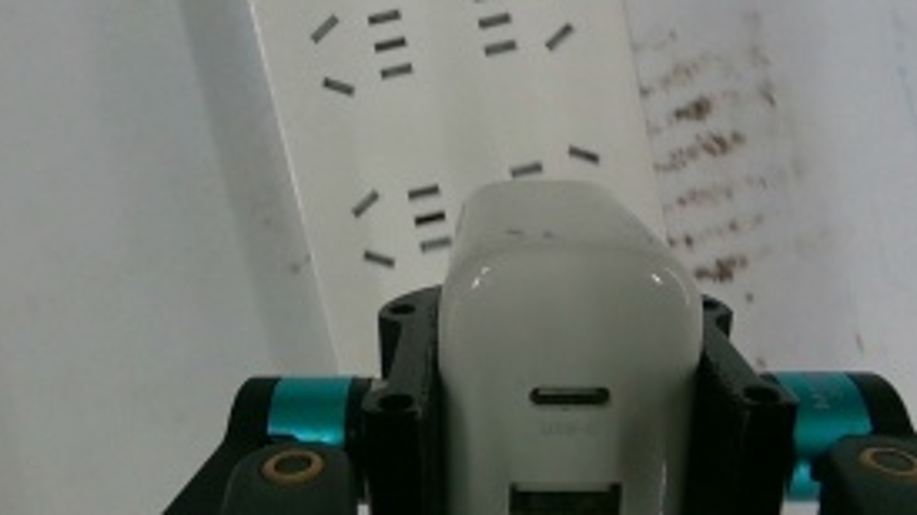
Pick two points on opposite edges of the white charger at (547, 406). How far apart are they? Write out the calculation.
Actual size: about 2.8 cm
Opposite edges: (450, 406), (691, 406)
Size in pixels = 691 - 450 = 241 px
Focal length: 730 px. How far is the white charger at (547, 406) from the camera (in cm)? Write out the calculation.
Depth = focal length * actual size / size in pixels = 730 * 2.8 / 241 = 8.5 cm
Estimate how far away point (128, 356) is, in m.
0.209
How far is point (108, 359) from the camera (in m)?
0.209
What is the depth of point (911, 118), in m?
0.202
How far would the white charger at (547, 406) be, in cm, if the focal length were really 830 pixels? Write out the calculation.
Depth = focal length * actual size / size in pixels = 830 * 2.8 / 241 = 9.6 cm
